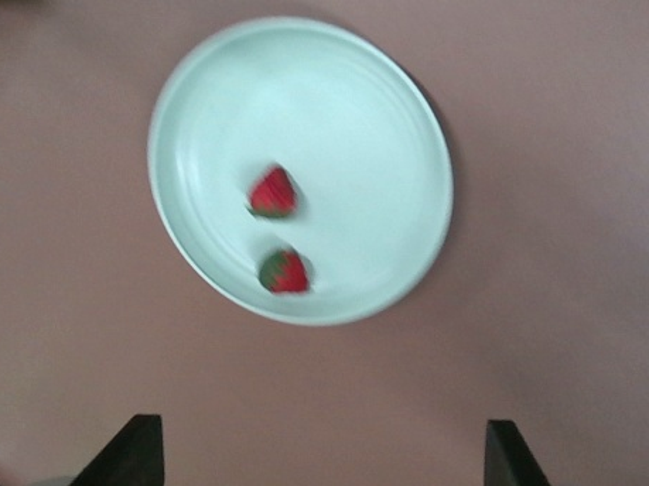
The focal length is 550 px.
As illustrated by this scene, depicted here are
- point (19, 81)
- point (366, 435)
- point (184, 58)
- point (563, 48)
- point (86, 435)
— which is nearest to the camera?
point (563, 48)

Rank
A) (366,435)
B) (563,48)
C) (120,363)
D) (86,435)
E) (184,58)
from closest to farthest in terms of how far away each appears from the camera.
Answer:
(563,48), (184,58), (366,435), (120,363), (86,435)

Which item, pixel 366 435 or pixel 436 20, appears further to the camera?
pixel 366 435

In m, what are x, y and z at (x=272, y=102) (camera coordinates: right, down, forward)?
(-0.033, -0.091, 0.356)

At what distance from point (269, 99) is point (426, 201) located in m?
0.120

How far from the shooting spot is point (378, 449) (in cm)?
45.0

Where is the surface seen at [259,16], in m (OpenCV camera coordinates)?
(-0.040, -0.141, 0.342)

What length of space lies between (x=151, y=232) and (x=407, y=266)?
197mm

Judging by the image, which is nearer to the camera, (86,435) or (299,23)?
(299,23)

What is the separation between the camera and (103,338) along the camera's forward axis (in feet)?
1.557

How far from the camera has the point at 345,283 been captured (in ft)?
1.265

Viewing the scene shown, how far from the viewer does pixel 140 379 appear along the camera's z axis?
0.482 metres

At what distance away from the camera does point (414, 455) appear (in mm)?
443

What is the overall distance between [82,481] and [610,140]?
1.044ft

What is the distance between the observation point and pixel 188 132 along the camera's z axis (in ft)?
1.212

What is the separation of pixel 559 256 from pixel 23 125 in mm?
391

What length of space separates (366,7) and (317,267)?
17.4 cm

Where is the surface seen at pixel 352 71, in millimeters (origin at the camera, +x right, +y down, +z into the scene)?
(17, -104, 332)

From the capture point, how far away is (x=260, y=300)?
39.5 cm

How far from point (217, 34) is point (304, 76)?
63 millimetres

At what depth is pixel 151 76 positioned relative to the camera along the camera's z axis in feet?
1.227

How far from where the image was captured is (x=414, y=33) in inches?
12.69

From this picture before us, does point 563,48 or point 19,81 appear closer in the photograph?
point 563,48
